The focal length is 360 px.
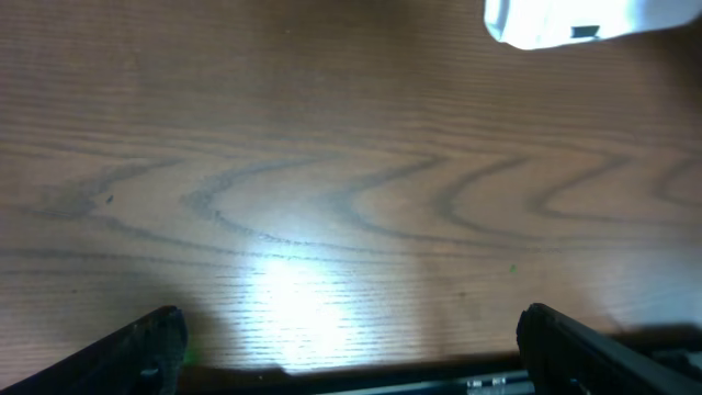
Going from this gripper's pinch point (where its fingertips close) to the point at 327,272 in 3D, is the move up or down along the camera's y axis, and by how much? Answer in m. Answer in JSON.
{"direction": "down", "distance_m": 0.032}

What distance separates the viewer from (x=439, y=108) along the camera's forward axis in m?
0.308

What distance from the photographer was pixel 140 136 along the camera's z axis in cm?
27.1

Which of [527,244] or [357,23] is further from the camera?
[527,244]

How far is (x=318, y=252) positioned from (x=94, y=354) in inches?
9.78

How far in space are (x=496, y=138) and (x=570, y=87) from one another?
0.087 meters

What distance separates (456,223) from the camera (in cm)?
33.0

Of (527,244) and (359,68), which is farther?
(527,244)

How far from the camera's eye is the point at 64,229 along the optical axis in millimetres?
273

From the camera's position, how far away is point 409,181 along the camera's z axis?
0.315 m

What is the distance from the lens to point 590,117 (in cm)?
33.6

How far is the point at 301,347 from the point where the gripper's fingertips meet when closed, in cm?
25.7

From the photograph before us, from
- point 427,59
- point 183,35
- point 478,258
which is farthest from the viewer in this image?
point 478,258

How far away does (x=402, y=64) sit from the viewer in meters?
0.296

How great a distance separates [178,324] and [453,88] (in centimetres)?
28.2

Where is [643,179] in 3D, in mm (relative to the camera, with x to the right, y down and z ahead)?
(295, -19, 358)

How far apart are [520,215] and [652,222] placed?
0.156 meters

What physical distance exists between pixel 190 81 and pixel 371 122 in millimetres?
145

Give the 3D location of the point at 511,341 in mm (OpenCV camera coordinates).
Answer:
(163, 148, 365)

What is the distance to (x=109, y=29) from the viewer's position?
25.5cm

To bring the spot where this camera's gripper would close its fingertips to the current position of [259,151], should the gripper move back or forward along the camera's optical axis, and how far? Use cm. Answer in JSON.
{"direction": "forward", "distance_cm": 19.3}

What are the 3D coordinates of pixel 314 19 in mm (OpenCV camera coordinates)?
(-31, -140, 278)

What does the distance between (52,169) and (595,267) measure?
0.497 m

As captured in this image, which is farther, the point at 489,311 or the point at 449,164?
the point at 489,311

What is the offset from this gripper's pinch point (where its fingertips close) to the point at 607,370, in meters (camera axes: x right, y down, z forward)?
(0.048, -0.002, -0.031)

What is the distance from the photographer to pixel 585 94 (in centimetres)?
33.0

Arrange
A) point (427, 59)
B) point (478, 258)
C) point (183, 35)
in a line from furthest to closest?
1. point (478, 258)
2. point (427, 59)
3. point (183, 35)
